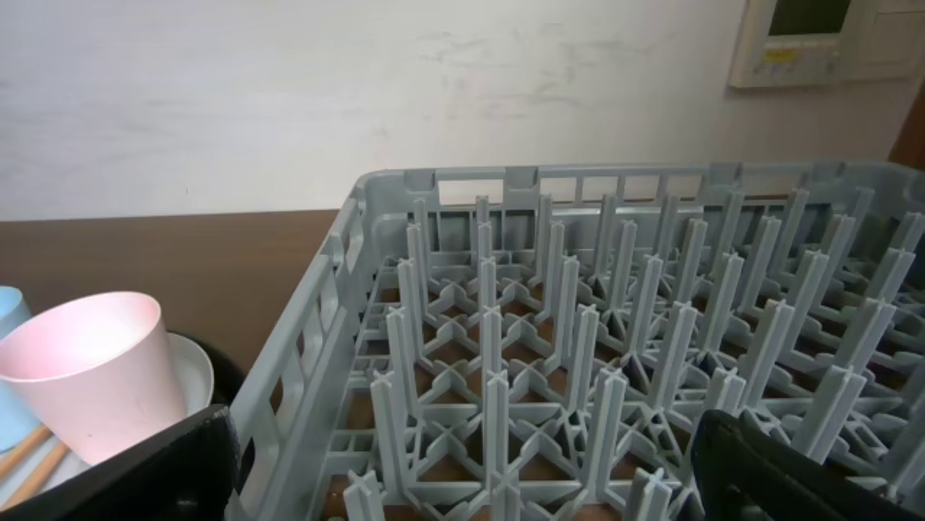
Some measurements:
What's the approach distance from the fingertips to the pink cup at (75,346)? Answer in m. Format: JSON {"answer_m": 0.161}
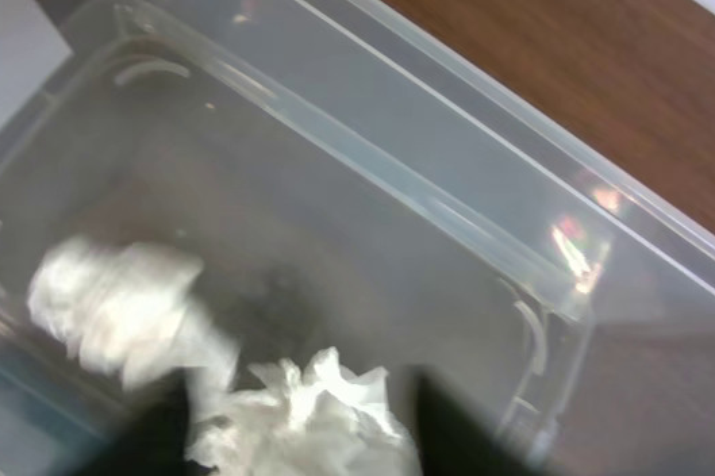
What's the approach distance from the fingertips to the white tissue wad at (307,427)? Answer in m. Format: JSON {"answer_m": 0.053}
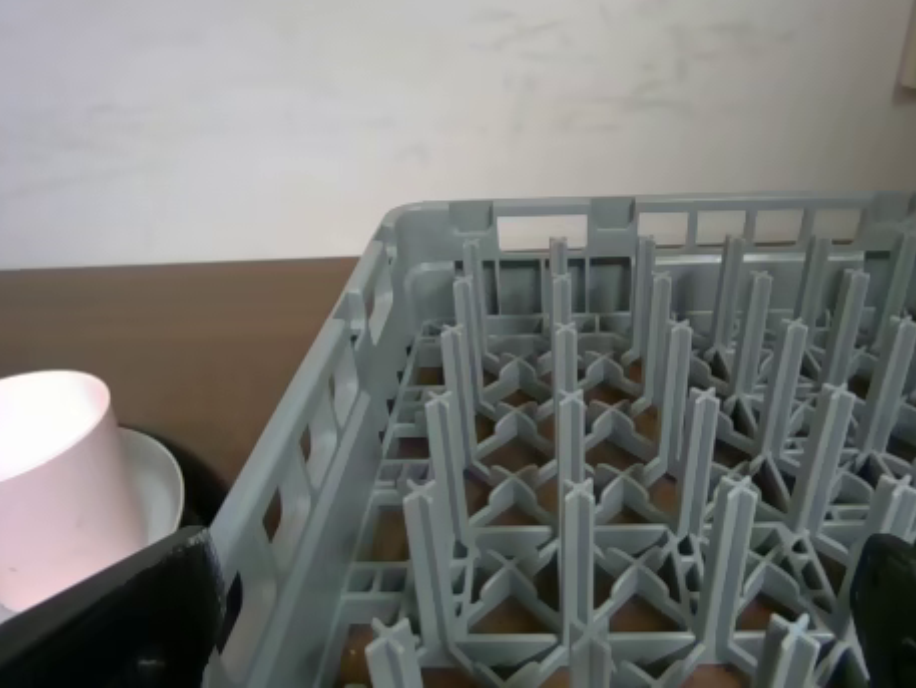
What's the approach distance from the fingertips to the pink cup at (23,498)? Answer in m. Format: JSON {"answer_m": 0.115}
